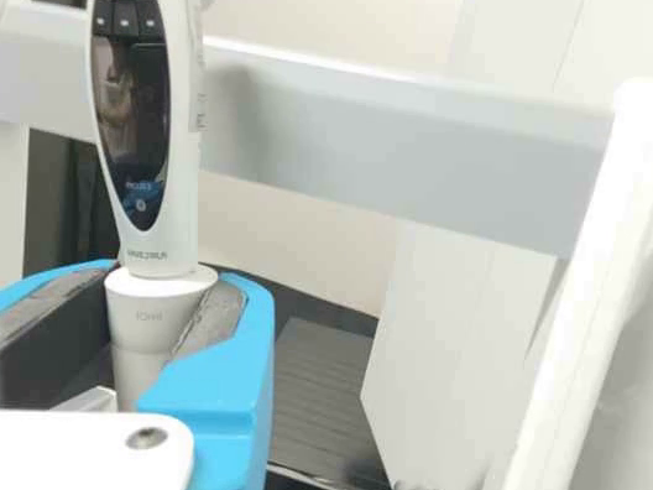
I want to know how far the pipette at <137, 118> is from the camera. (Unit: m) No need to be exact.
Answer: It's about 0.11 m away.
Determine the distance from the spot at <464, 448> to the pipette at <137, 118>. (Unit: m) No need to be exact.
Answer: 0.30 m or so.
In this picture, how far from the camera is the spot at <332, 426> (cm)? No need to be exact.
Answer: Close to 57 cm.
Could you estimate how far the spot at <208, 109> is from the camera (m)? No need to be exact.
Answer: Roughly 0.21 m.
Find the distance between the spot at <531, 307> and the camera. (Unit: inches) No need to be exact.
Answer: Approximately 11 in.
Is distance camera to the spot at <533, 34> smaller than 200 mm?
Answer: No
